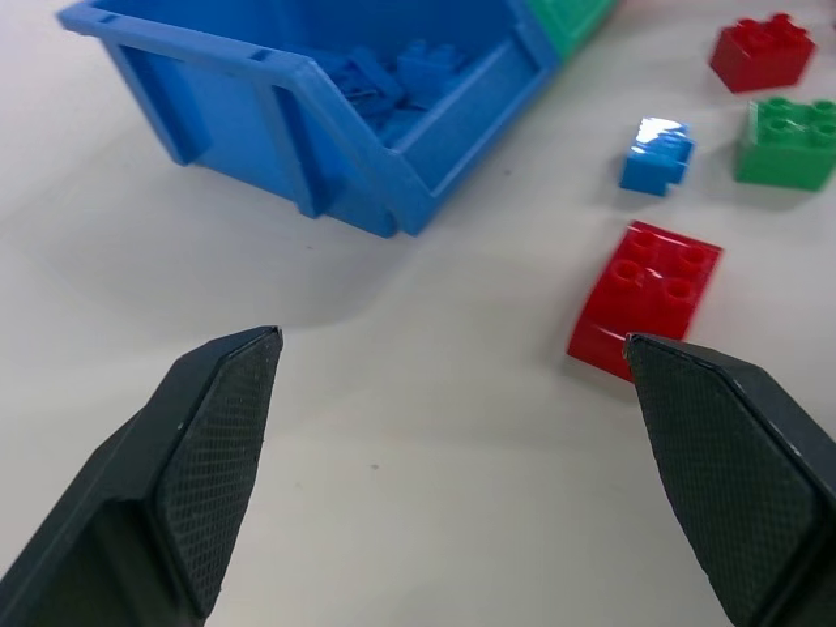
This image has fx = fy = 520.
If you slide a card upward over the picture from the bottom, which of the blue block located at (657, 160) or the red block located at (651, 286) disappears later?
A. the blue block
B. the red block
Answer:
A.
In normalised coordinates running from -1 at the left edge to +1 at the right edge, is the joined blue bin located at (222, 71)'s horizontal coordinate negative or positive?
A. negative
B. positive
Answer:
A.
